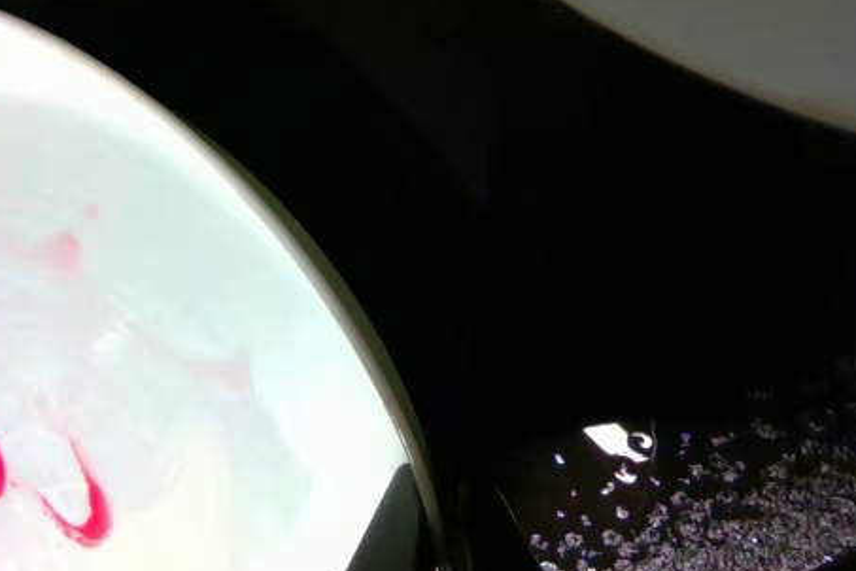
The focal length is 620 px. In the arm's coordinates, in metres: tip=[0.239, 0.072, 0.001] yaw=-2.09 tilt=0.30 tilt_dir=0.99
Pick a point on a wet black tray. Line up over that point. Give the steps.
Wet black tray: at (715, 401)
Going straight down, the gripper lands at: (448, 454)
Gap right in the picture ≈ 0.040 m
Gap up in the picture ≈ 0.019 m
Picture right, in the arm's axes = (cos(yaw), sin(yaw)) = (cos(-2.09), sin(-2.09)) = (-0.496, -0.868)
Picture up, in the arm's axes = (-sin(yaw), cos(yaw)) = (0.868, -0.496)
Move = gap right × picture right + gap up × picture up = 0.040 × (-0.496, -0.868) + 0.019 × (0.868, -0.496) = (-0.003, -0.044) m
Target = tip + move = (0.239, 0.072) + (-0.003, -0.044) = (0.236, 0.028) m
Length of the move = √((-0.003)² + (-0.044)²) = 0.044 m
Already lined up (within 0.02 m)? 0.044 ≥ 0.02, so no
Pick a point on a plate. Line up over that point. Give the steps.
Plate: at (74, 343)
Going straight down, the gripper lands at: (448, 454)
Gap right in the picture ≈ -0.069 m
Gap up in the picture ≈ 0.016 m
Picture right, in the arm's axes = (cos(yaw), sin(yaw)) = (cos(-2.09), sin(-2.09)) = (-0.496, -0.868)
Picture up, in the arm's axes = (-sin(yaw), cos(yaw)) = (0.868, -0.496)
Move = gap right × picture right + gap up × picture up = -0.069 × (-0.496, -0.868) + 0.016 × (0.868, -0.496) = (0.048, 0.052) m
Target = tip + move = (0.239, 0.072) + (0.048, 0.052) = (0.287, 0.124) m
Length of the move = √(0.048² + 0.052²) = 0.071 m
Already lined up (within 0.02 m)? 0.071 ≥ 0.02, so no
